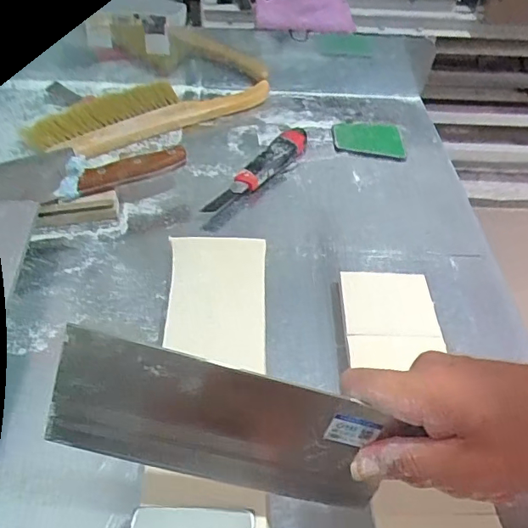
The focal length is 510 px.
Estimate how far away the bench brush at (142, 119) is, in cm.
71.2
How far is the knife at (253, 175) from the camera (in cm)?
62.5
